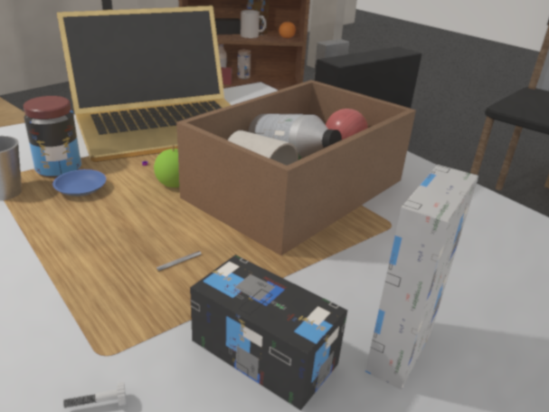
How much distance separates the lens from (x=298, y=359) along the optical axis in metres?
0.41

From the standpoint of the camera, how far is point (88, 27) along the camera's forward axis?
3.194 feet

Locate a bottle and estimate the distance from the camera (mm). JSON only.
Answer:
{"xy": [296, 131], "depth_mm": 715}

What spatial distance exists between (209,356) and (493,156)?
97.16 inches

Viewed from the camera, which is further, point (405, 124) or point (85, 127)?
point (85, 127)

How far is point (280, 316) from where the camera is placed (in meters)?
0.44

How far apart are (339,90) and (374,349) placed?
1.630 ft

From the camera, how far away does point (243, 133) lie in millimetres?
706

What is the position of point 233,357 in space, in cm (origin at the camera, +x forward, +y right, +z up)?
(46.9, -3.8, -14.2)

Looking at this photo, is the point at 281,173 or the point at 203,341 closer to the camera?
the point at 203,341

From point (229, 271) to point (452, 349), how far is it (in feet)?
0.79

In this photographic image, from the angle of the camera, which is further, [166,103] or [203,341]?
[166,103]

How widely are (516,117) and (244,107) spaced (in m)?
1.34

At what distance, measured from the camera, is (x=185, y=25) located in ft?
3.46

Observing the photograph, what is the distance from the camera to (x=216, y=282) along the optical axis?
47.3 centimetres

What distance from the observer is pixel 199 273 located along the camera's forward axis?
0.59 metres

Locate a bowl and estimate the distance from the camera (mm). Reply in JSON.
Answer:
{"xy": [80, 182], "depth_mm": 760}

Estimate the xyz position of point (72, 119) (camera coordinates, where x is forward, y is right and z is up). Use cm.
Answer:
(76.0, -31.2, 13.3)

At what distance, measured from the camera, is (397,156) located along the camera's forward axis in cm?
78.7

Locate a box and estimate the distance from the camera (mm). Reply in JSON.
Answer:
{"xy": [419, 272], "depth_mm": 406}
